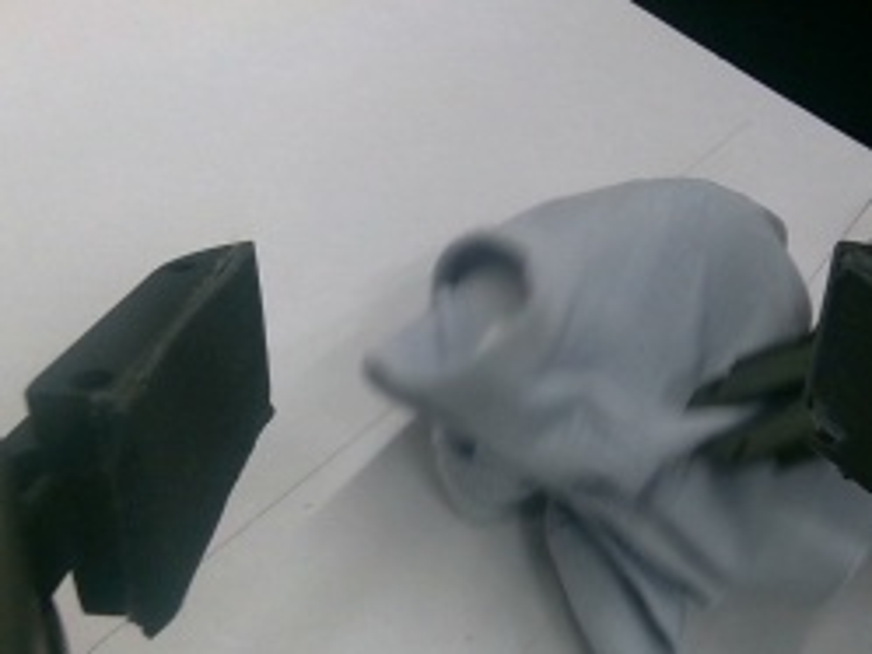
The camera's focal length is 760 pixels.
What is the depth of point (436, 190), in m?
0.373
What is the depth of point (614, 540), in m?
0.235
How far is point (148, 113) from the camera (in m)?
0.350
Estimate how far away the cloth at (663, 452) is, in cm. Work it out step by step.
Physical size ≈ 13.2 cm
Edges: (524, 216), (744, 589)
Apparent size = sqrt((744 - 524)^2 + (589 - 216)^2) = 433 px
Depth = focal length * physical size / apparent size = 760 * 13.2 / 433 = 23.2 cm
